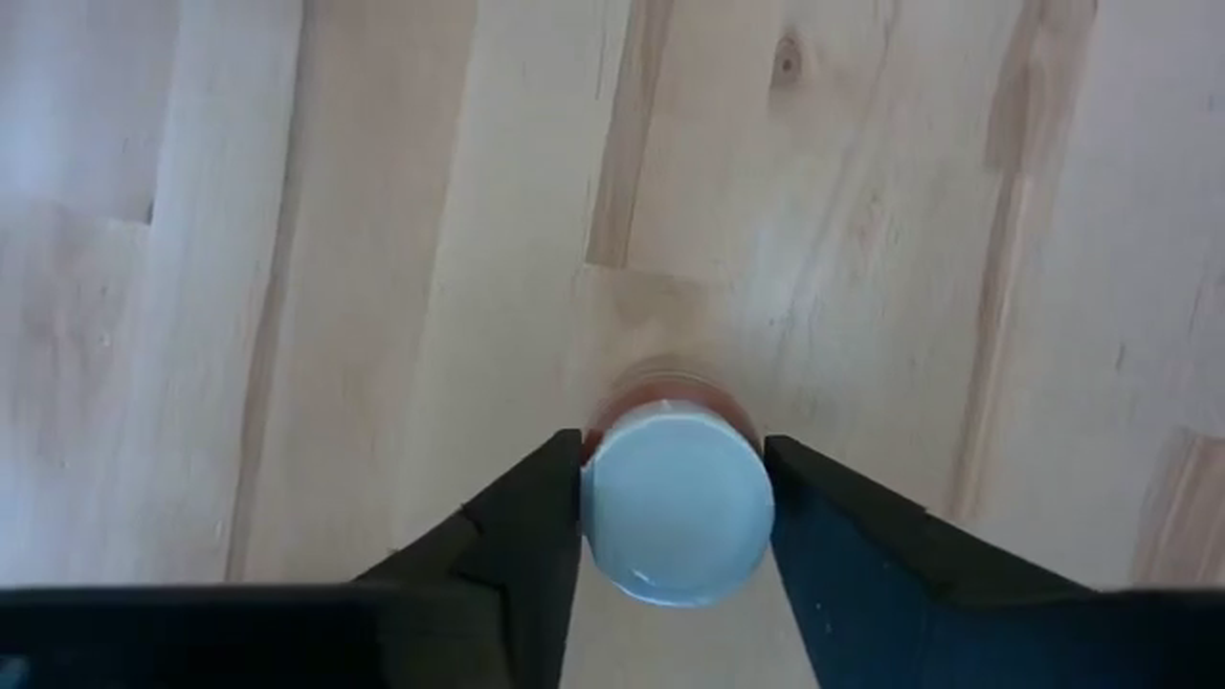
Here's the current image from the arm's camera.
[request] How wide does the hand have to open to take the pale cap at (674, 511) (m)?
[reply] Around 0.028 m
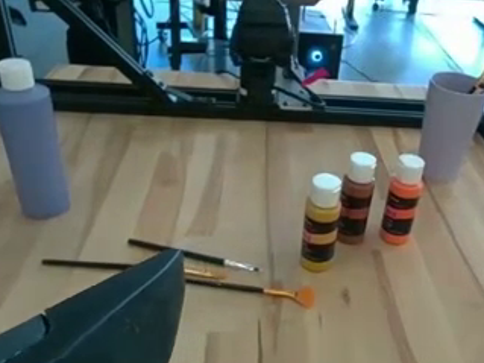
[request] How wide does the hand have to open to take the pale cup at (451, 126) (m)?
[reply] Around 0.065 m
